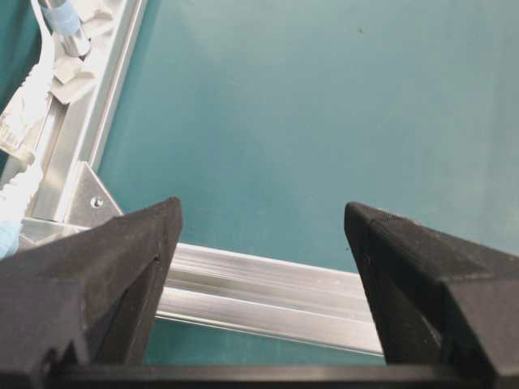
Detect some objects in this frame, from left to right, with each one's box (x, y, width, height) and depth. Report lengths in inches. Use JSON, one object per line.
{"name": "white cable", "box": [0, 0, 55, 255], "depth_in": 8.5}
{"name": "metal rod", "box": [38, 0, 52, 57], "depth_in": 8.3}
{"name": "metal rod", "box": [157, 244, 225, 111], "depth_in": 8.2}

